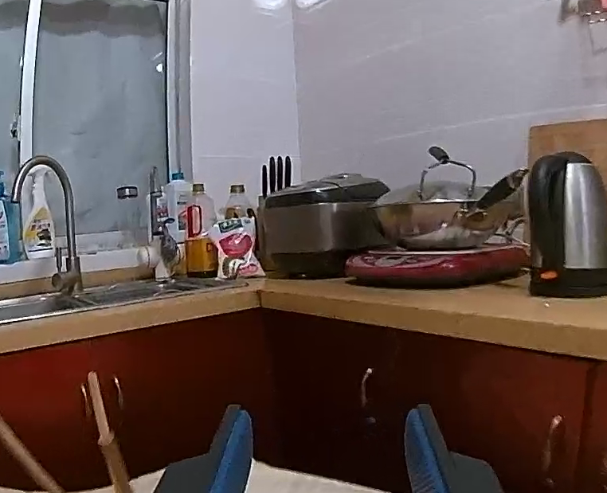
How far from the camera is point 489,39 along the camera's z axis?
1179 millimetres

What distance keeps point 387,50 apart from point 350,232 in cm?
69.8

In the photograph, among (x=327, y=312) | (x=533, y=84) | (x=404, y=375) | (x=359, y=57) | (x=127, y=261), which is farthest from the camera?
(x=359, y=57)

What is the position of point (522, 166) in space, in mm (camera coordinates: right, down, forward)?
(548, -213, 1143)

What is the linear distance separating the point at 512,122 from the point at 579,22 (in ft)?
1.065

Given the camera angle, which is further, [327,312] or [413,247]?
[413,247]

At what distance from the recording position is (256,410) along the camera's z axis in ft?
3.502

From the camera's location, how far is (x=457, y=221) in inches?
36.70

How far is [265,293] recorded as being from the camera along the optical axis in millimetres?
1054

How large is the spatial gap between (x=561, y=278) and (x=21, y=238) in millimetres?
1379

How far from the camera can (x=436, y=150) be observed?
977mm

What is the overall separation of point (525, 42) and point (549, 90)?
0.149 metres

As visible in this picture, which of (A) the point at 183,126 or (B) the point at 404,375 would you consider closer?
(B) the point at 404,375

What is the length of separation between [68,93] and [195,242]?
0.747m

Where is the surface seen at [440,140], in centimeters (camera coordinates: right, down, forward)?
(38.5, -30.8, 134.5)

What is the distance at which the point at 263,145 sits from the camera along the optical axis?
1.762m

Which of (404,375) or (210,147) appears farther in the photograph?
(210,147)

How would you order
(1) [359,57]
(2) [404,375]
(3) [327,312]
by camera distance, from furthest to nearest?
(1) [359,57]
(3) [327,312]
(2) [404,375]

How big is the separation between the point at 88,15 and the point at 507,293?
5.470 ft

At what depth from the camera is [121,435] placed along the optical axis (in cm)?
85.8

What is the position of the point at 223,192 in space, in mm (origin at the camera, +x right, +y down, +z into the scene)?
(-241, -165, 1468)

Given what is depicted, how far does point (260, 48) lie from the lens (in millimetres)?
1757

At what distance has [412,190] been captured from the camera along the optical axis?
0.975 m
